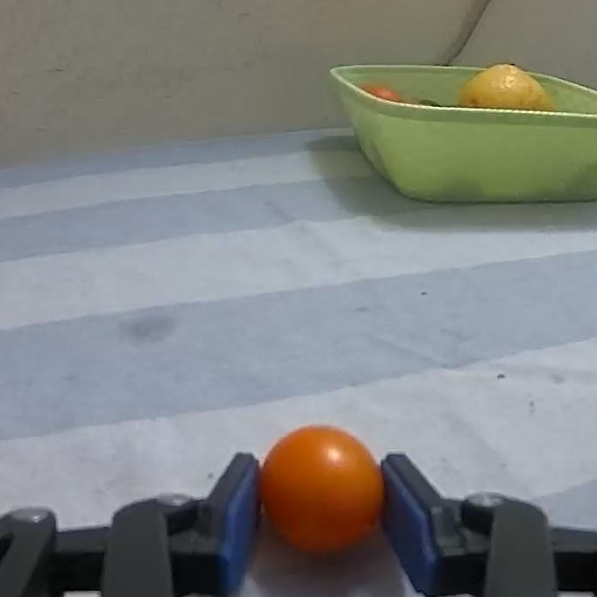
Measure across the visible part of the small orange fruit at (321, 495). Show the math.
True span ≈ 3.0 cm
Edge pixels: (316, 425), (326, 555)
Span in pixels = √((326 − 316)² + (555 − 425)²) = 130 px
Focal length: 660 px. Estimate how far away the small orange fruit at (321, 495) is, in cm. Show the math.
Distance = focal length × true span / span in pixels = 660 × 3.0 / 130 = 15.2 cm
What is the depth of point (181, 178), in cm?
38.4
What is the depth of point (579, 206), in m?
0.36
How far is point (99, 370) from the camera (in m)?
0.22
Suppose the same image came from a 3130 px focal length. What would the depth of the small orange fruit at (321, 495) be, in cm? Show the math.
Distance = focal length × true span / span in pixels = 3130 × 3.0 / 130 = 72.2 cm
